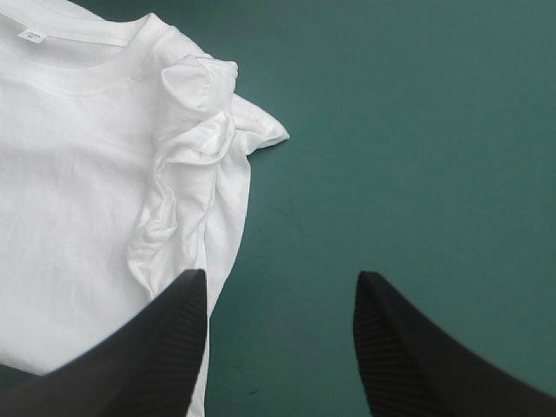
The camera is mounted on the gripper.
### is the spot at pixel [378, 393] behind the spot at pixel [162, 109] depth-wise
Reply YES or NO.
NO.

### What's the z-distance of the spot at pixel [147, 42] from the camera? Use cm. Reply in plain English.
Around 35.7 centimetres.

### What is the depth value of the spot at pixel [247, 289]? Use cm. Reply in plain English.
Close to 35.4 centimetres.

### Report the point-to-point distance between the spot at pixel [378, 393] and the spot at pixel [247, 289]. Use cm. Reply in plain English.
Around 26.1 centimetres.

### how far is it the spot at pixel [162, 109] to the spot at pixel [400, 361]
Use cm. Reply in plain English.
It's about 27.8 centimetres.

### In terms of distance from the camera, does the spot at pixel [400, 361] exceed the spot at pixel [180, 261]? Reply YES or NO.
NO.

